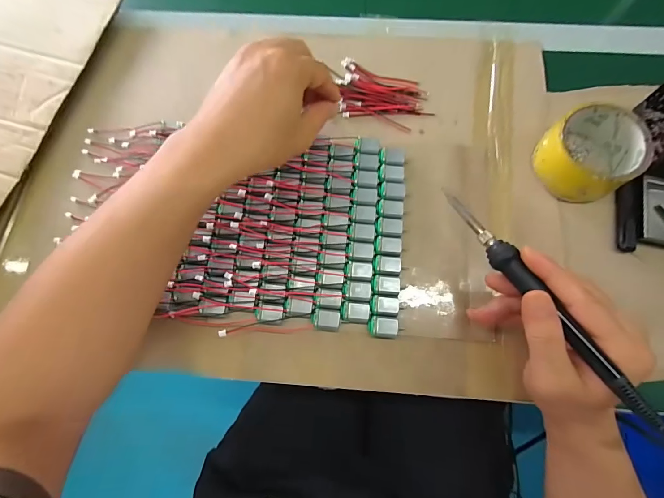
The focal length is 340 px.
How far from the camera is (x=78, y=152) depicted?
376 mm

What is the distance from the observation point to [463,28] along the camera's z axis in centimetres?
41.5

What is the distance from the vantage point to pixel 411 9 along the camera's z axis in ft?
3.619

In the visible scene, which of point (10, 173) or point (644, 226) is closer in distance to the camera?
point (644, 226)

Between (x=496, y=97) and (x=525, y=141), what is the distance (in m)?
0.062

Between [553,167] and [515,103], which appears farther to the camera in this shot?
[515,103]

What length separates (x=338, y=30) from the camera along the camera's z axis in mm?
415

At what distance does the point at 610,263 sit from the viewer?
0.340 m

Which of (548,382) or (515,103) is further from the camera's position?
(515,103)

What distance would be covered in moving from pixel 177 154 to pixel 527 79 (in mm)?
390

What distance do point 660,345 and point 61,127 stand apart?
669 millimetres

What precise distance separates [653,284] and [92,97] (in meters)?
0.633

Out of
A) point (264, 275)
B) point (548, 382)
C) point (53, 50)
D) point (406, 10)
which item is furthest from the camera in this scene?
point (406, 10)

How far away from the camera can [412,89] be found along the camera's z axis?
1.295ft

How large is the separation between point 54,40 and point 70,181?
18.3cm

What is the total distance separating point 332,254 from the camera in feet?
1.088

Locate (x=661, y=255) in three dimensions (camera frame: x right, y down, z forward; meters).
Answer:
(0.325, 0.006, 0.332)

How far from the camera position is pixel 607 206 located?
350 mm

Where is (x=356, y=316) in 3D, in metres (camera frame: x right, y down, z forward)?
(0.023, 0.063, 0.315)

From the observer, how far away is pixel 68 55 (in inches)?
15.97

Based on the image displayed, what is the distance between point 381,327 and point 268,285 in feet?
0.372

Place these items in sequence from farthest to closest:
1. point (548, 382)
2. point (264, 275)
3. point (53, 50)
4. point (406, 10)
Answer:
1. point (406, 10)
2. point (53, 50)
3. point (264, 275)
4. point (548, 382)

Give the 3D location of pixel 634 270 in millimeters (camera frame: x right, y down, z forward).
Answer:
(300, 22, 335)
